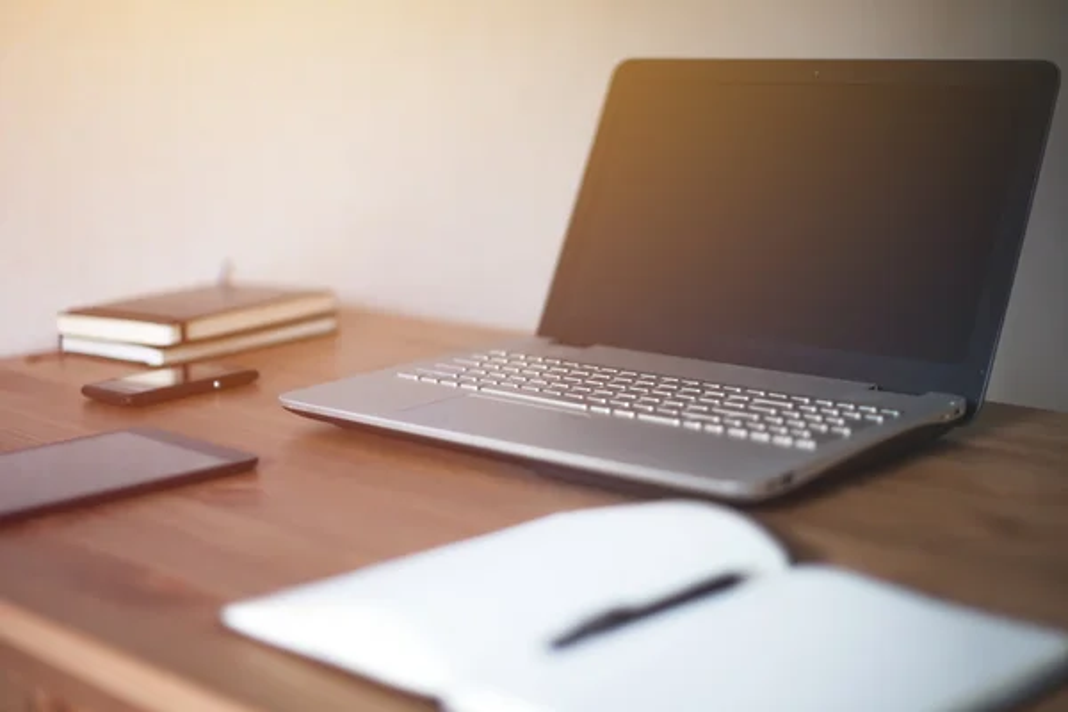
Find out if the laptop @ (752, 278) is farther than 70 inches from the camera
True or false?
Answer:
False.
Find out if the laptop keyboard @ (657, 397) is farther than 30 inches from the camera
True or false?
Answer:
True.
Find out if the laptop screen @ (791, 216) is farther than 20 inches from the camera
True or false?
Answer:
True.
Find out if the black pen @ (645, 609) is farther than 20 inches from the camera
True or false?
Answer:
True.
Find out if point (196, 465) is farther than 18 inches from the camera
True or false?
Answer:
True.
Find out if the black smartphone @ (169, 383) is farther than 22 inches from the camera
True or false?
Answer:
True.
